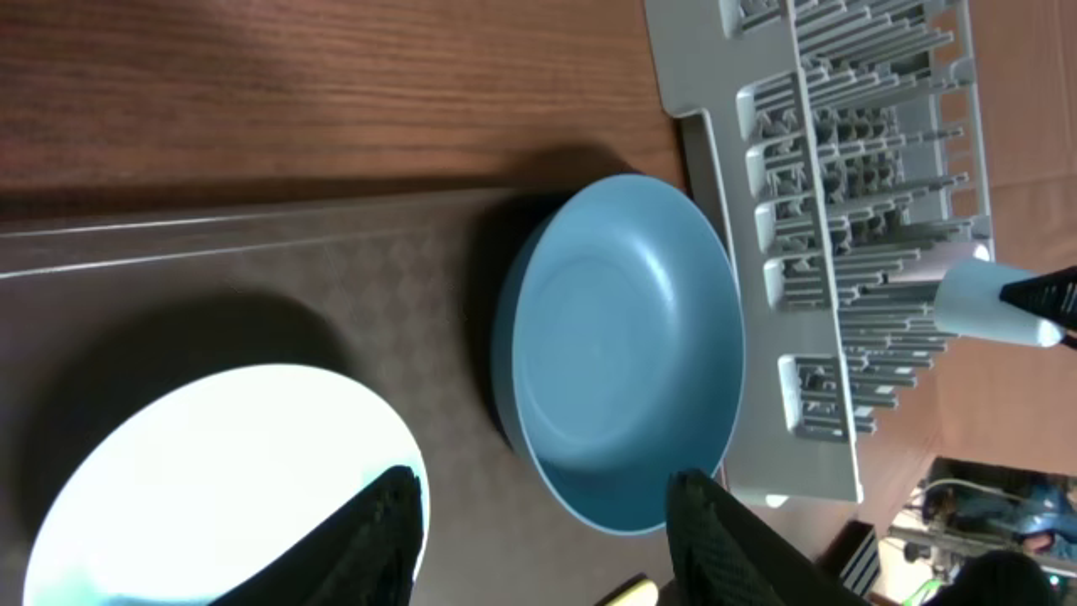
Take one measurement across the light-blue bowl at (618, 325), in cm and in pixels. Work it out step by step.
Real size ≈ 19.6 cm
Opposite edges: (609, 532), (626, 175)
Size in the image = √((626 − 609)² + (532 − 175)²) = 357 px
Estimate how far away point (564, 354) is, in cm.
33.6
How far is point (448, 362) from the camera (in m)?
0.283
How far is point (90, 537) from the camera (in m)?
0.173
